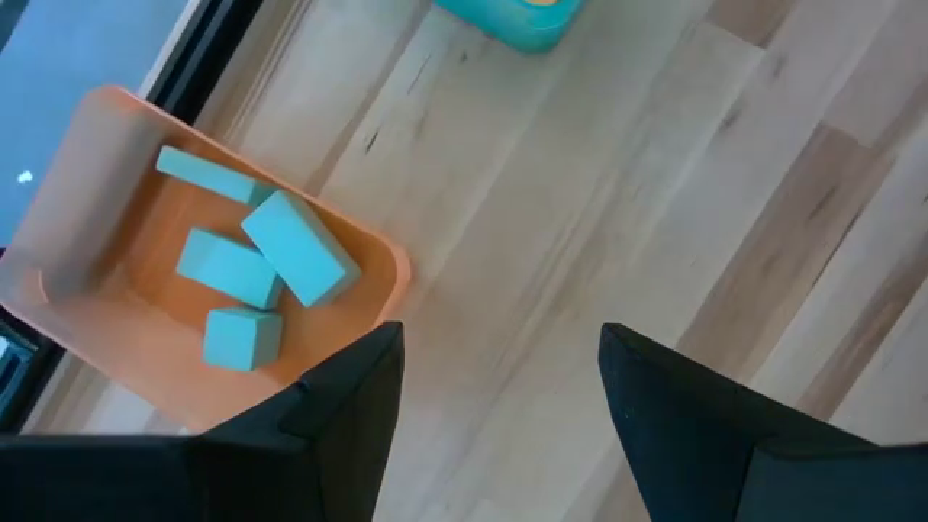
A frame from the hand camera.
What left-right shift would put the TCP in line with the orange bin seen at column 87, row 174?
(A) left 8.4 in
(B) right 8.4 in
A
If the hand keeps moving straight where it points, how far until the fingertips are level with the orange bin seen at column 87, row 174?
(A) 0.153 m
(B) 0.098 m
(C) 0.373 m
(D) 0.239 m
A
